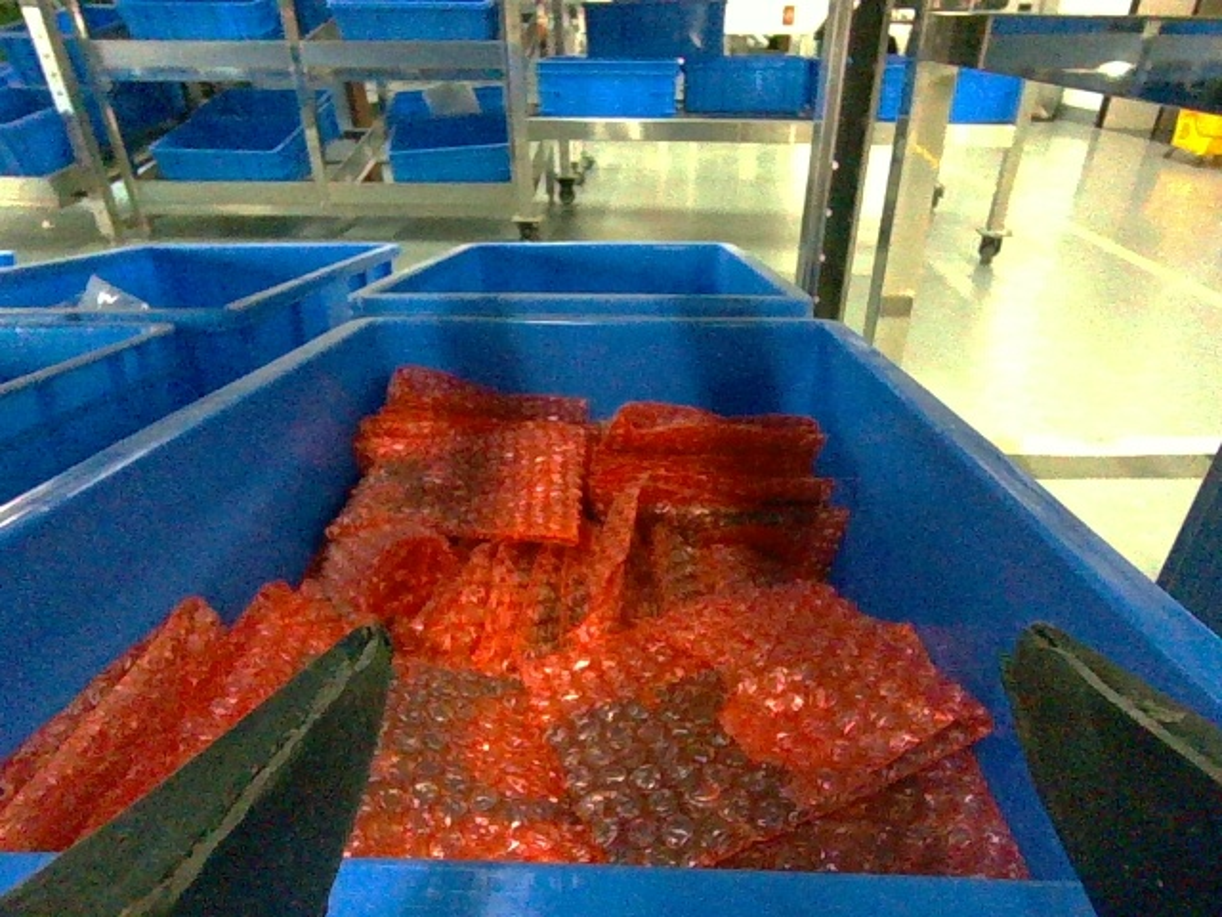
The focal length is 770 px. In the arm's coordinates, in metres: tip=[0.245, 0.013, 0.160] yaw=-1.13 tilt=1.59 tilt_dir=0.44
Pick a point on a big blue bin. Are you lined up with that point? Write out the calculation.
Big blue bin: at (214, 505)
Spot straight below the gripper: below the image
Error right in the image ≈ -0.199 m
Error up in the image ≈ 0.218 m
Image right, in the arm's axes = (cos(yaw), sin(yaw)) = (cos(-1.13), sin(-1.13)) = (0.427, -0.904)
Image up, in the arm's axes = (-sin(yaw), cos(yaw)) = (0.904, 0.427)
Move = error right * image right + error up * image up = -0.199 * (0.427, -0.904) + 0.218 * (0.904, 0.427) = (0.112, 0.273) m
Target = tip + move = (0.245, 0.013) + (0.112, 0.273) = (0.357, 0.286) m
Length of the move = sqrt(0.112^2 + 0.273^2) = 0.295 m
Lined up (within 0.02 m)? 0.295 >= 0.02, so no
